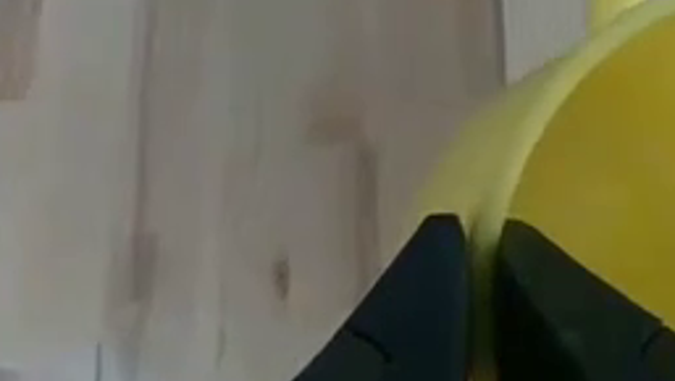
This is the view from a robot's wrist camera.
camera-nearest of the surface at (508, 342) and the surface at (450, 27):
surface at (508, 342)
the surface at (56, 69) depth value (inches):
17.7
the surface at (334, 101) depth from viewpoint (inches):
18.1
the surface at (32, 342) camera range (inches):
16.4
the surface at (1, 145) depth (from camera) (inches):
17.2
